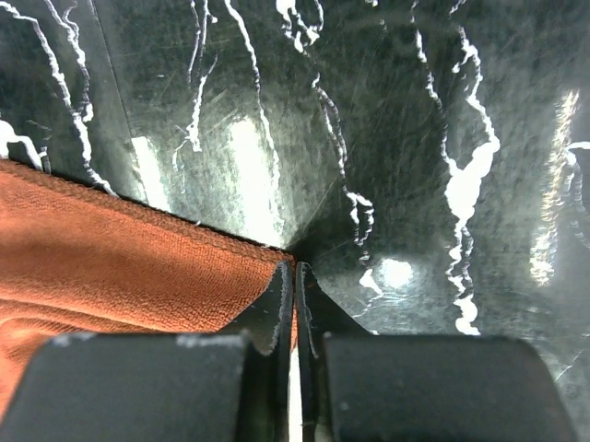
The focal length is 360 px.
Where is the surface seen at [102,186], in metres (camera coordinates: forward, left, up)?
(0.154, 0.084, 0.017)

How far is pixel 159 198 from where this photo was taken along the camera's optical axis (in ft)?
0.496

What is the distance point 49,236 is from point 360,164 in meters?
0.138

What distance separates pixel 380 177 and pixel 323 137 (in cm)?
2.5

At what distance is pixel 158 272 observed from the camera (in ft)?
0.502

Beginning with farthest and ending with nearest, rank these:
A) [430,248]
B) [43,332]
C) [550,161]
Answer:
[43,332], [430,248], [550,161]

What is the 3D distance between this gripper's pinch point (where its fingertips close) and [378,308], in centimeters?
3.9

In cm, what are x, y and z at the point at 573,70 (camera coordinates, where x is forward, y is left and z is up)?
(10.5, -8.1, 4.5)

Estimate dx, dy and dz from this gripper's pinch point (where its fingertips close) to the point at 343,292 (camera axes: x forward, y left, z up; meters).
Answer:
(0.003, -0.021, -0.009)

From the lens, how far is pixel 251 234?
5.88 inches

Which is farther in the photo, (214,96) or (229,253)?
(229,253)

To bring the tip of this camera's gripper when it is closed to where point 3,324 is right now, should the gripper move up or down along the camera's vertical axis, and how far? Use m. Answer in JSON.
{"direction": "down", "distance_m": 0.027}

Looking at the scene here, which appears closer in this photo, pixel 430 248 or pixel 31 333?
pixel 430 248

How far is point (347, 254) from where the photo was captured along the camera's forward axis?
0.475 ft

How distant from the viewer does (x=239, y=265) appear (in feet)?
0.492

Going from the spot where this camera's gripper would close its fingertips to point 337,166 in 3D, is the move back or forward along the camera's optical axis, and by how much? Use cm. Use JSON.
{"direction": "back", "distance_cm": 1.9}

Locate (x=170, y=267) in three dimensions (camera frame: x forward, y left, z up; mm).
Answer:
(153, 55, -18)

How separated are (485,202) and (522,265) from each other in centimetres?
3.0

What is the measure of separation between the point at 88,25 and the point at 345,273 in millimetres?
133

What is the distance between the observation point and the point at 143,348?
0.111ft

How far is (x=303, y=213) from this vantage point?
0.463ft

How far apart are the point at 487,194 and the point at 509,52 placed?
4.5 centimetres

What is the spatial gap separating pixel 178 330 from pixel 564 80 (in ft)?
0.525

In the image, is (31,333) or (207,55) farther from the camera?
(31,333)

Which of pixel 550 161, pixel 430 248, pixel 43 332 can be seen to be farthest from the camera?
pixel 43 332

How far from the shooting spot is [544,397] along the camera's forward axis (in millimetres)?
31

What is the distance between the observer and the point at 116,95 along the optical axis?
13.6cm
